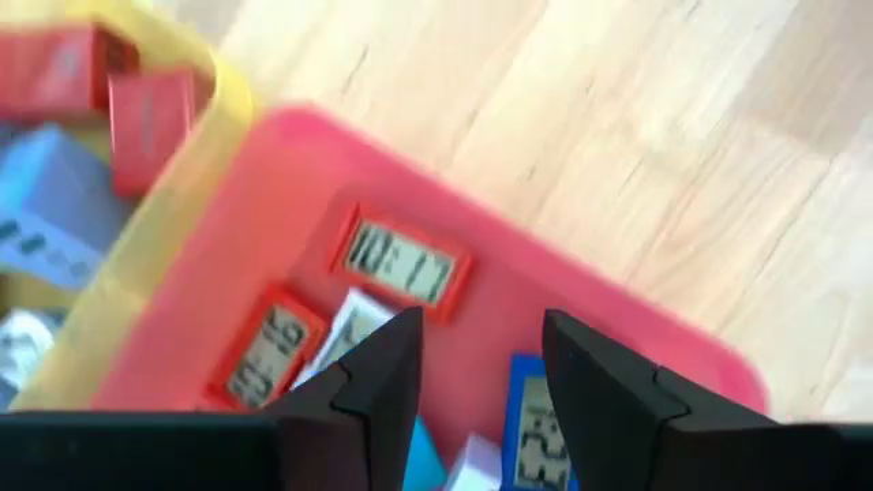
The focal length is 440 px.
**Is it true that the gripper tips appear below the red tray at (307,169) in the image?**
yes

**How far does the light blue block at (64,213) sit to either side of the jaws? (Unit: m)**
left 0.168 m

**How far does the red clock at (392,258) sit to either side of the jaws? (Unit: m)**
left 0.032 m

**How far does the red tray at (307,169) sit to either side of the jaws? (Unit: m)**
left 0.067 m

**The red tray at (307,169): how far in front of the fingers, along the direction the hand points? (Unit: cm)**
9.2 cm

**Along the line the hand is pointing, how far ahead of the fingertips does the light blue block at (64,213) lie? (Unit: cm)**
8.0 cm

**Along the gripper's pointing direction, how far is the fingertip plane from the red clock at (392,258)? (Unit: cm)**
8.7 cm

